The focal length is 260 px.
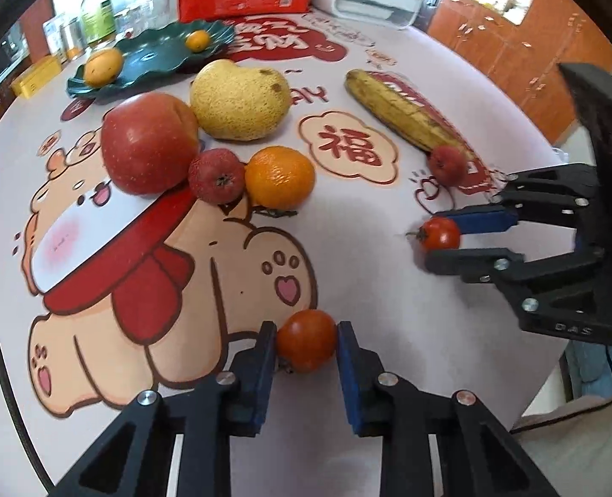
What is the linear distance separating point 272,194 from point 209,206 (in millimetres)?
45

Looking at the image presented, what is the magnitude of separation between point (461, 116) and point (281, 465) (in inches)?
16.11

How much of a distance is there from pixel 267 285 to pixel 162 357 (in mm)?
69

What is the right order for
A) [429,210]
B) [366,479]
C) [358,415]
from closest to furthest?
[358,415], [366,479], [429,210]

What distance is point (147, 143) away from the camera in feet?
0.35

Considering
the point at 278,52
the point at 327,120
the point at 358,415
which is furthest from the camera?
the point at 278,52

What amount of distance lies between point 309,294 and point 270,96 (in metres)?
0.12

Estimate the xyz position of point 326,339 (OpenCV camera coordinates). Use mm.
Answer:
(9, 39, 107)

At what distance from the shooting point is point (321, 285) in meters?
0.14

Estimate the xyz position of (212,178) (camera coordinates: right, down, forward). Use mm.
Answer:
(-50, -38, 132)

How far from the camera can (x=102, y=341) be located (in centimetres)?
10.6

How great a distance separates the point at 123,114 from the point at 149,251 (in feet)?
0.27

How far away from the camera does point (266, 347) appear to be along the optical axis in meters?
0.09

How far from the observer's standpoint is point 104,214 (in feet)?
0.45

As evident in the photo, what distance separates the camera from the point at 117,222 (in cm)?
13.8

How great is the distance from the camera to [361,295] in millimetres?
144

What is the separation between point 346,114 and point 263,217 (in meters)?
0.14

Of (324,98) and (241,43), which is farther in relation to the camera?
(241,43)

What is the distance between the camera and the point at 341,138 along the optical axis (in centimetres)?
20.0

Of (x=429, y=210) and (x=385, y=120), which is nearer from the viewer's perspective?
(x=429, y=210)

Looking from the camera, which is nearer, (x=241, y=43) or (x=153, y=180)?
(x=153, y=180)

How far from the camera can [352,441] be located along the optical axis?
10.7 centimetres

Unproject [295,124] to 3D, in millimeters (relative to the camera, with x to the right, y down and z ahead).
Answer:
(-8, -102, 199)
